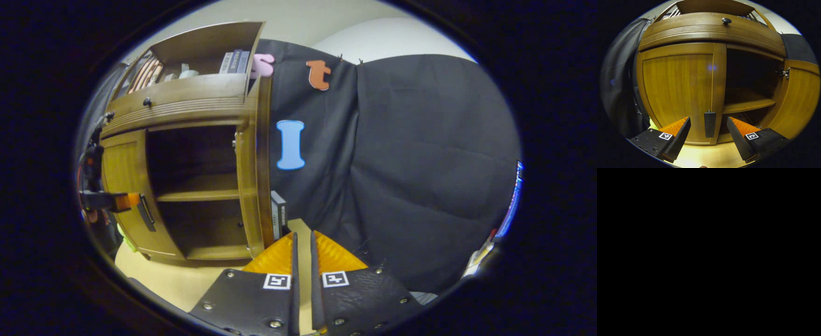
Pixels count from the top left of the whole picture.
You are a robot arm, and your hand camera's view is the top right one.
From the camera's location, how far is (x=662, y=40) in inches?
4.92

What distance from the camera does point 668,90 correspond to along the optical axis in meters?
0.175

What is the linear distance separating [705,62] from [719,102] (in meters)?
0.116

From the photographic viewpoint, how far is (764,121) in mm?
282

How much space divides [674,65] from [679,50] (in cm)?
4.0

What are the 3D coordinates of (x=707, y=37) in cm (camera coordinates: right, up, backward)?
(-0.4, 11.2, -12.8)

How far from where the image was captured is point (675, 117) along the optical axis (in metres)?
0.205

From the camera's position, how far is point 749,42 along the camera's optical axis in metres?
0.129

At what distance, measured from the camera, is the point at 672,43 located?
13.2 cm

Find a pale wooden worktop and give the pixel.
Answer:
(709, 156)

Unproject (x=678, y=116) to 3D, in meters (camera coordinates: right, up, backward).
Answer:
(-0.099, -0.118, -0.204)

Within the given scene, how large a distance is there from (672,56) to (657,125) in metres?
0.311

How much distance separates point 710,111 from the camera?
0.198m

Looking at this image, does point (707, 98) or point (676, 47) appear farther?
point (707, 98)

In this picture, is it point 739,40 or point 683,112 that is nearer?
point 739,40

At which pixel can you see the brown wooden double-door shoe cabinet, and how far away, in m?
(709, 30), 0.122 m

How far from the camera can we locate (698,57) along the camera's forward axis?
14.7cm
